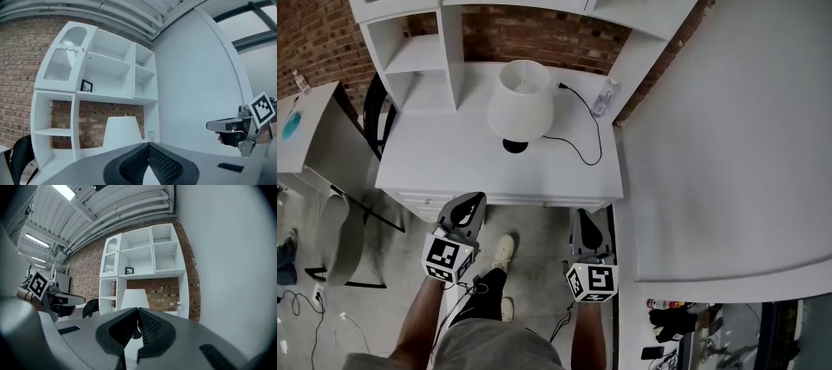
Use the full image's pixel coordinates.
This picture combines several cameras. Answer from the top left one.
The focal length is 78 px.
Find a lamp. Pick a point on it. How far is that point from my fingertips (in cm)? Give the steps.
Where the fingertips would meet: at (150, 138), depth: about 11.0 cm
Lamp: at (121, 132), depth: about 32.9 cm
Ahead = object depth - fingertip depth = 32.9 - 11.0 = 21.9 cm
Right of the fingertips: about -11.4 cm
Down from the fingertips: about 8.2 cm
Distance = sqrt(ahead^2 + right^2 + down^2) = sqrt(21.9^2 + (-11.4)^2 + 8.2^2) = 26.0 cm
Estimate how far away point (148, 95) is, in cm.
87.7
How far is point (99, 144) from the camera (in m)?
0.646
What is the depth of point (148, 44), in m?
1.345
